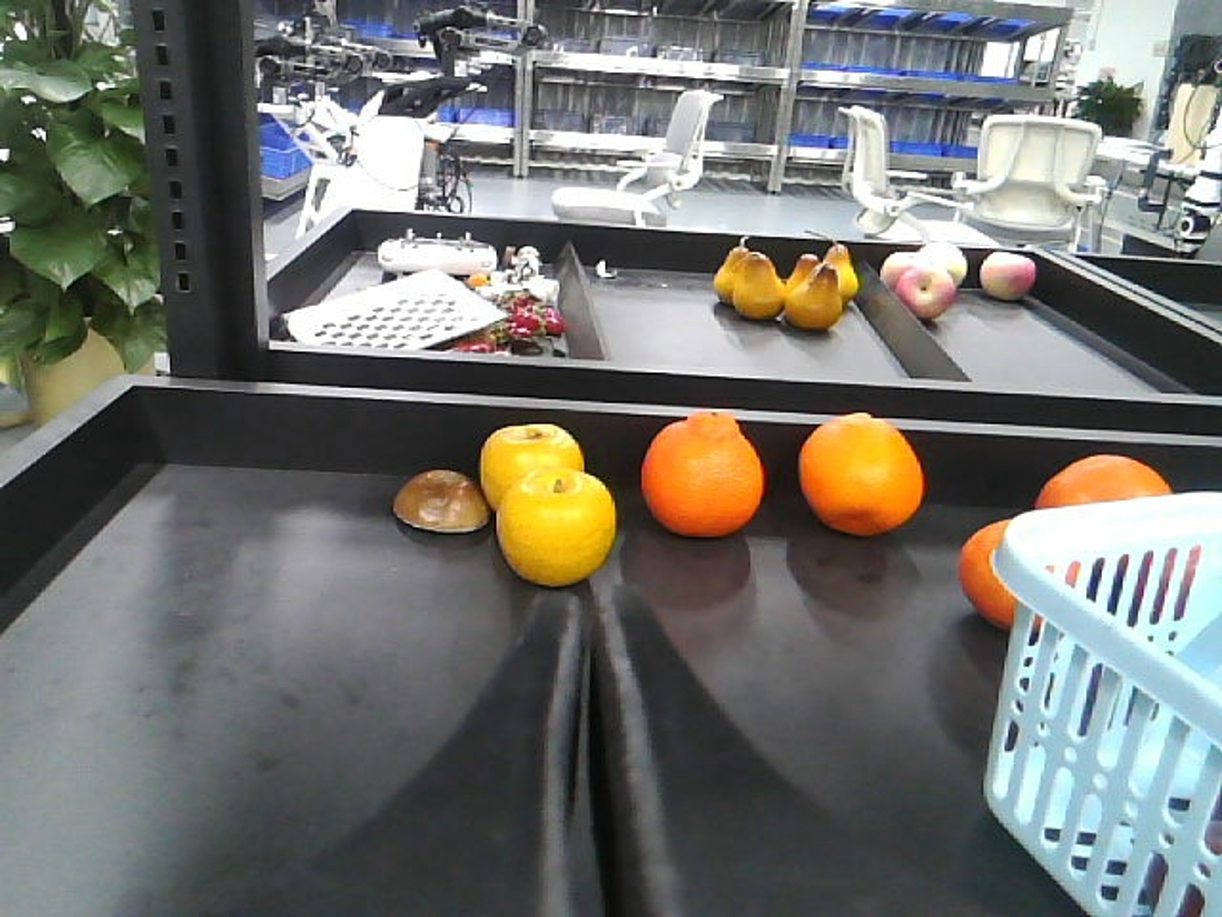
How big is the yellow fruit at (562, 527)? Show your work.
Real span ≈ 8.2 cm
Endpoints: (497, 527), (615, 527)
Span in pixels = 615 − 497 = 118 px
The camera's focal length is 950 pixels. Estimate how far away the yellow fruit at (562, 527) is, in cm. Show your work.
Distance from the camera = focal length × real span ÷ span in pixels = 950 × 8.2 ÷ 118 = 66.0 cm
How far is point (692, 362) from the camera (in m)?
1.13
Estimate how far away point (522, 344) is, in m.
1.13
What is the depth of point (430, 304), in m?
1.13
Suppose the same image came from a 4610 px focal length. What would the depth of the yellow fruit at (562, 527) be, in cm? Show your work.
Distance from the camera = focal length × real span ÷ span in pixels = 4610 × 8.2 ÷ 118 = 320.4 cm
